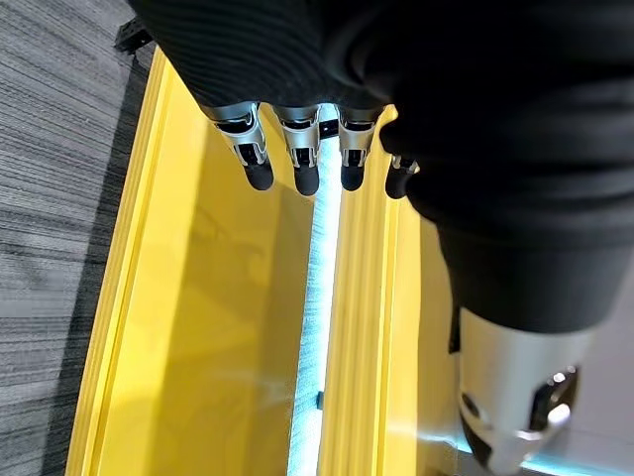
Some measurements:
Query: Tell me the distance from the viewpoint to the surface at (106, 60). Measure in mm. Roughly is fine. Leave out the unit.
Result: 546
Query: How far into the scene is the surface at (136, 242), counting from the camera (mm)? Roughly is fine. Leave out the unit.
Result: 273
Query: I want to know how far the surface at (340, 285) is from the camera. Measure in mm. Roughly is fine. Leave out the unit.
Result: 221
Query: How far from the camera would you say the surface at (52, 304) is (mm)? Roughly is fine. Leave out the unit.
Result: 443
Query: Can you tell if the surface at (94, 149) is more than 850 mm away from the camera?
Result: no
